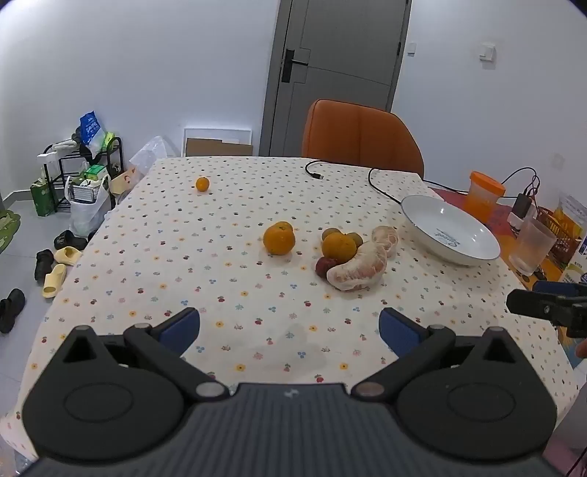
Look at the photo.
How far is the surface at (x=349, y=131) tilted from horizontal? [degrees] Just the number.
68
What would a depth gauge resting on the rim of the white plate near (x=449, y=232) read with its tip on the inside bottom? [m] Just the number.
0.03
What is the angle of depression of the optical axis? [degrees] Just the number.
34
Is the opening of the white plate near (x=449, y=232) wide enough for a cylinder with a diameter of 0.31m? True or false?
False
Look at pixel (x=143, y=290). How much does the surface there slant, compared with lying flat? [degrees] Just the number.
0
